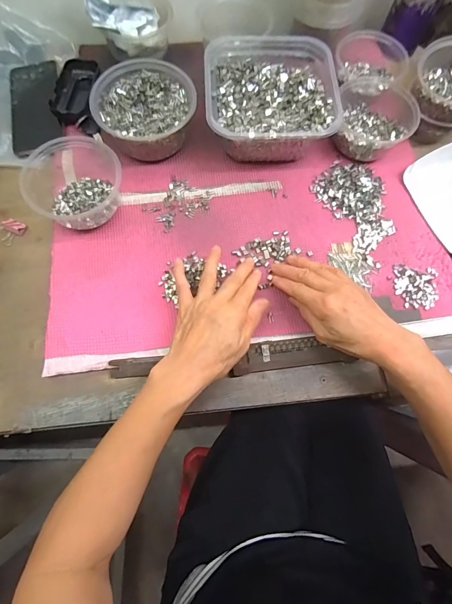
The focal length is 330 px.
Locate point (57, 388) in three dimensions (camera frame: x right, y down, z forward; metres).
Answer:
(-0.196, 0.101, 0.384)

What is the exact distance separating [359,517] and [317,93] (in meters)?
0.598

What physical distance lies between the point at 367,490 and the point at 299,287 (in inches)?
13.79

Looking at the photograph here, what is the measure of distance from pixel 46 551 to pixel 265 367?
267 mm

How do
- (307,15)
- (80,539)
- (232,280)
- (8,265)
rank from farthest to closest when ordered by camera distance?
1. (307,15)
2. (8,265)
3. (232,280)
4. (80,539)

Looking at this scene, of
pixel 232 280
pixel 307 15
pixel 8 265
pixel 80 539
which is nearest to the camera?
pixel 80 539

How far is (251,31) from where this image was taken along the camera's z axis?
1.796 ft

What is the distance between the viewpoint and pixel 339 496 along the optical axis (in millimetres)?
487

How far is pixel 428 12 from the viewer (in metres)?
0.505

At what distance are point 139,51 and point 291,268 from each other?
411 mm

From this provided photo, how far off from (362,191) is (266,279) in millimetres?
189

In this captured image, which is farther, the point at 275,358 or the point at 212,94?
the point at 212,94

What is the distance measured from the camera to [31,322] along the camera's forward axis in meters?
0.404

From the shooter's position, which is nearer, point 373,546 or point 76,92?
point 373,546

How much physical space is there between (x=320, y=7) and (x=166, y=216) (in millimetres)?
376

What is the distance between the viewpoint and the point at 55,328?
39.5 centimetres

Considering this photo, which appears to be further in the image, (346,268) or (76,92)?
(76,92)

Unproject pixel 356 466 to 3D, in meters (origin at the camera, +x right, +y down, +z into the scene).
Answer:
(0.203, 0.255, 0.515)

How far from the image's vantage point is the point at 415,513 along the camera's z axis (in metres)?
0.846

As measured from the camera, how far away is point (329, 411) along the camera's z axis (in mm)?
550

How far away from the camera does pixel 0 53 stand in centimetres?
51.0

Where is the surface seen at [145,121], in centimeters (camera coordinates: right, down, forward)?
(-11.1, -24.7, 45.1)

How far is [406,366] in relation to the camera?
0.324m
